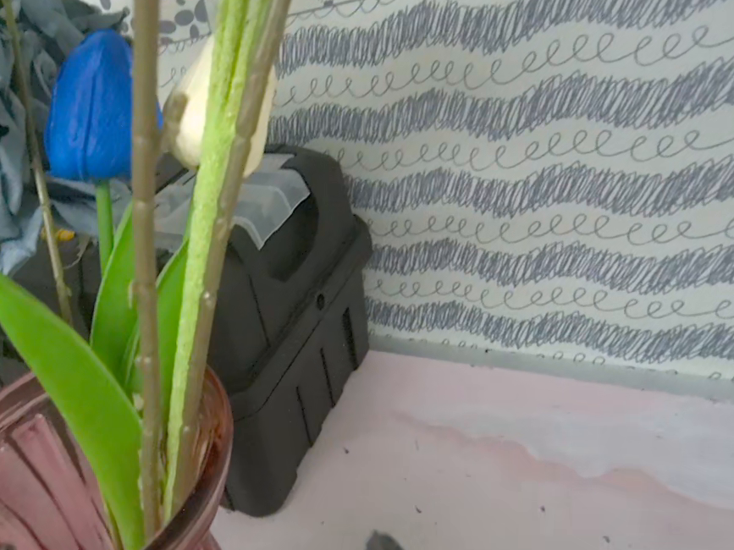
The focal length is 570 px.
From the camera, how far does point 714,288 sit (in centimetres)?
44.9

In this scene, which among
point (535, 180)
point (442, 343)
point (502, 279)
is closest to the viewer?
point (535, 180)

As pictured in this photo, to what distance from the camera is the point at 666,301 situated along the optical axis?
0.463 meters

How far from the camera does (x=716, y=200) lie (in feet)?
1.377

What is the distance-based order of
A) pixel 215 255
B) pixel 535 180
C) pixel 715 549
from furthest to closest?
pixel 535 180 → pixel 715 549 → pixel 215 255

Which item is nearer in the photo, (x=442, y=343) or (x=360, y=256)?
(x=360, y=256)

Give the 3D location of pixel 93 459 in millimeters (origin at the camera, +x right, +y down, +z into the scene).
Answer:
(-79, 52, 154)

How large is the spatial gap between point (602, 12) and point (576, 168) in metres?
0.091

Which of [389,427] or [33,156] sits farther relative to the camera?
[389,427]

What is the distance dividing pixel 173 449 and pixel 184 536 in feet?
0.105

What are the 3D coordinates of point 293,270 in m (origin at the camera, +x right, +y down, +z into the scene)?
(-0.049, -0.003, 0.372)

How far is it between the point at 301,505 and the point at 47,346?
29.1cm

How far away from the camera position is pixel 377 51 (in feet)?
1.382

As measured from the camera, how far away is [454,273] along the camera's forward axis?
0.498m

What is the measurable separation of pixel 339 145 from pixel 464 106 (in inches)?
3.74

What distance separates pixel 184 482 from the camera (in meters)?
0.153

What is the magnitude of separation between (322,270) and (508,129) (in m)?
0.152

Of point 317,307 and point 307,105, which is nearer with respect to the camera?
point 317,307

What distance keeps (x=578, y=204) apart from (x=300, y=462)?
0.249 meters

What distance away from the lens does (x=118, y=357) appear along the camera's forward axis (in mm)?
160

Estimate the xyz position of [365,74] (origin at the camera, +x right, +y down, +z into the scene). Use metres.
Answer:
(-0.005, -0.138, 0.432)

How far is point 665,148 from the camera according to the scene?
0.411 meters

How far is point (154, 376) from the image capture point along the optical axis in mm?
150
